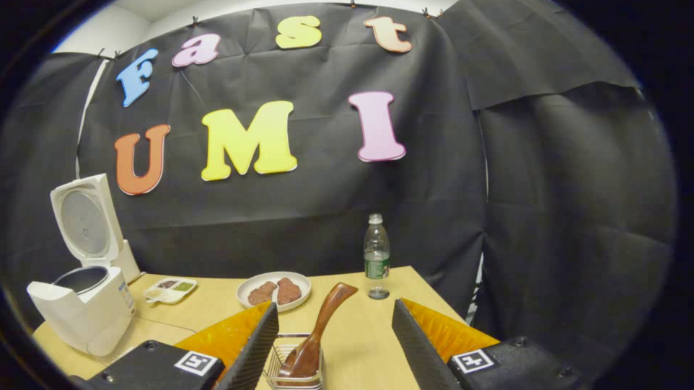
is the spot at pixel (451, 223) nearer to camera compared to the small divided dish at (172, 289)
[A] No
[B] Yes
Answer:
A
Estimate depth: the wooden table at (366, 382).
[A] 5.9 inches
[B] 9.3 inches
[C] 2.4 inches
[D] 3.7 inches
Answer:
B
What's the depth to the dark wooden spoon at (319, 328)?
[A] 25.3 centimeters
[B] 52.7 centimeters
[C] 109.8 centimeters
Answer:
A
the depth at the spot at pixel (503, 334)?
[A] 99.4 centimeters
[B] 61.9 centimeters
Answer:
B
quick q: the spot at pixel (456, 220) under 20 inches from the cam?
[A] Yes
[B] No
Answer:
B
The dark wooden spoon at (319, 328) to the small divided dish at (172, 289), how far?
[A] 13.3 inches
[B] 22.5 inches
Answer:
B
